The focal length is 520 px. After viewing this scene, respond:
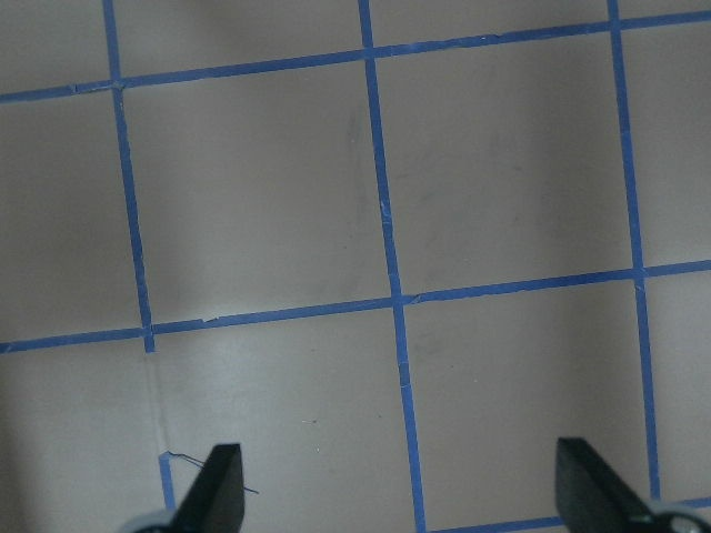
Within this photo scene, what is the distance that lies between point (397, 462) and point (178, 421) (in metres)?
0.221

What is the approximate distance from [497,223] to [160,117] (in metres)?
0.339

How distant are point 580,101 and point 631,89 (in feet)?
0.166

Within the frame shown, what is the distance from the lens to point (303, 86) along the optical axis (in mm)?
492

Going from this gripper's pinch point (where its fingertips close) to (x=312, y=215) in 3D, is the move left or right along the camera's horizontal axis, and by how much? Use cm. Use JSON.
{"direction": "left", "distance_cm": 5.5}

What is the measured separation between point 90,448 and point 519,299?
44.9cm

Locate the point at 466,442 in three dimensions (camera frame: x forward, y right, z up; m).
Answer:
(0.515, 0.108, -0.175)

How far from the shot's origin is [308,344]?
1.665 feet

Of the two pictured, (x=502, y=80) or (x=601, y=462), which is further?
(x=502, y=80)

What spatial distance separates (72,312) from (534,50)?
51.3cm

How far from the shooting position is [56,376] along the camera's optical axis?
50.8 cm

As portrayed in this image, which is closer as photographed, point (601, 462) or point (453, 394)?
point (601, 462)

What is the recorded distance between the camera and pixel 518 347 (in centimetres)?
50.9

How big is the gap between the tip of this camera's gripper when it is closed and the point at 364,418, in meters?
0.364

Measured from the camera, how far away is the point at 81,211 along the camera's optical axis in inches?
19.60

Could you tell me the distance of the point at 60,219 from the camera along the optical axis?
19.61 inches

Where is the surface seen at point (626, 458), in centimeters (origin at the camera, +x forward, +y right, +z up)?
(51.6, 26.9, -19.2)

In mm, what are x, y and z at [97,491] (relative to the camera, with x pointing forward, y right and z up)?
(515, -261, -225)

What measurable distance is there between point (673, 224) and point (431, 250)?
0.237 metres

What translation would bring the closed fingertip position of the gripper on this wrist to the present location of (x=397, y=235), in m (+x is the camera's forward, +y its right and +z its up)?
(0.342, 0.026, 0.087)

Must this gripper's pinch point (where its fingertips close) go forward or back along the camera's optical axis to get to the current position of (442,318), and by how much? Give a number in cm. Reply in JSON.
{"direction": "forward", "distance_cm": 34.7}

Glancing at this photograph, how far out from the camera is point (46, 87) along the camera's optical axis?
0.491 meters

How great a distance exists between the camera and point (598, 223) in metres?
0.502

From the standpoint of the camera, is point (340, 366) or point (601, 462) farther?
point (340, 366)

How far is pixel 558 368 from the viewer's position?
0.510 metres
